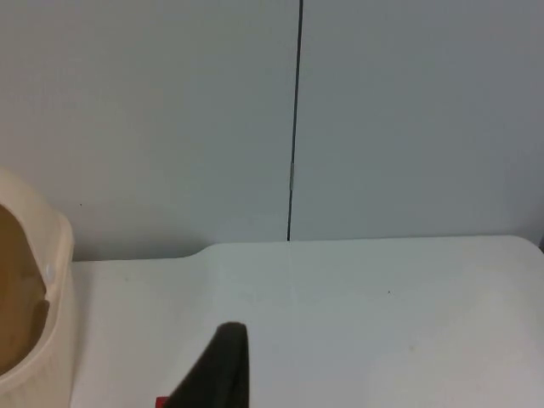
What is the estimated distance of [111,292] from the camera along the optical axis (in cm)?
68.3

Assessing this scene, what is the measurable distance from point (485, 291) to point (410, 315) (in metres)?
0.116

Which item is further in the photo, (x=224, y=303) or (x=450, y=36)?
(x=224, y=303)

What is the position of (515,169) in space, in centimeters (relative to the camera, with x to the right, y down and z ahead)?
(32.4, -6.5, 69.4)

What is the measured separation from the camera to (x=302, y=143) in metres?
0.633

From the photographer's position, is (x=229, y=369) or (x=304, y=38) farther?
(x=304, y=38)

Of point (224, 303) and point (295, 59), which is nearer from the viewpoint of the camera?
point (295, 59)

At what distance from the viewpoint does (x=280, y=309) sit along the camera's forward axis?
66.4cm

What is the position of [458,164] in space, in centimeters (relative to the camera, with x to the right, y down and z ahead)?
(24.4, -7.1, 67.8)

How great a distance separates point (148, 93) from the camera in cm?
57.0

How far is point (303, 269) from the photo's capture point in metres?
0.722

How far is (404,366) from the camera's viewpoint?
23.61 inches

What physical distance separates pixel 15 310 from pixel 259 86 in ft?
1.089

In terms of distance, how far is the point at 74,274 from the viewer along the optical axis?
0.708 metres

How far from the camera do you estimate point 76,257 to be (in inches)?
28.83

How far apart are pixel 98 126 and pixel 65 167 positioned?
7.6 cm

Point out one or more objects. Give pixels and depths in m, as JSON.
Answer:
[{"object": "grey partition wall", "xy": [407, 118], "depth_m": 0.622}]

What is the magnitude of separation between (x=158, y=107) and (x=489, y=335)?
1.565 feet
